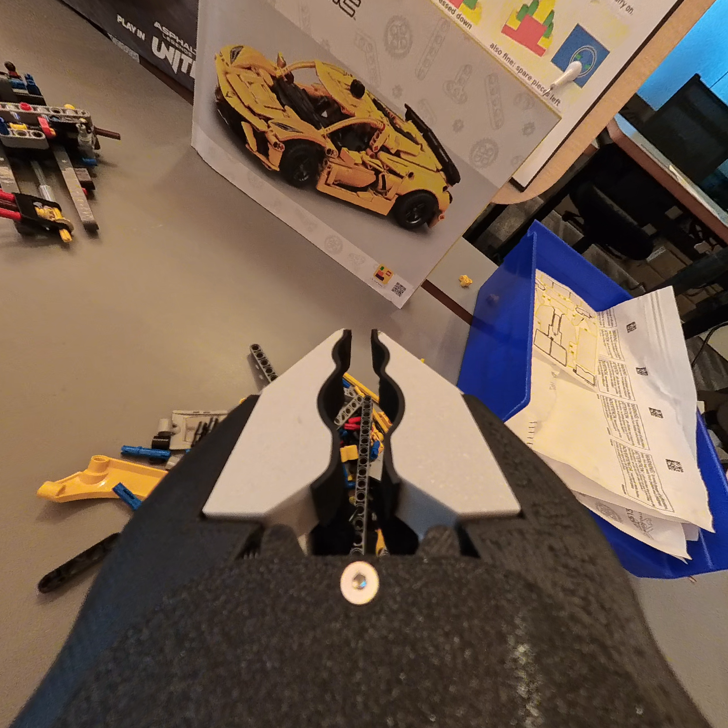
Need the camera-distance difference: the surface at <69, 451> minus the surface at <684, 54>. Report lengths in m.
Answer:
-2.166 m
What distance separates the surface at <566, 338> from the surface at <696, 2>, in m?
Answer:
0.249 m
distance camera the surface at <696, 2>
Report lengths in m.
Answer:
0.208 m
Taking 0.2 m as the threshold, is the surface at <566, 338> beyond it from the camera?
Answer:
yes
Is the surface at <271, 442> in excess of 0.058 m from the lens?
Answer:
yes
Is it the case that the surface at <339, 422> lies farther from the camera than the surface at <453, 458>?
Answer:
yes
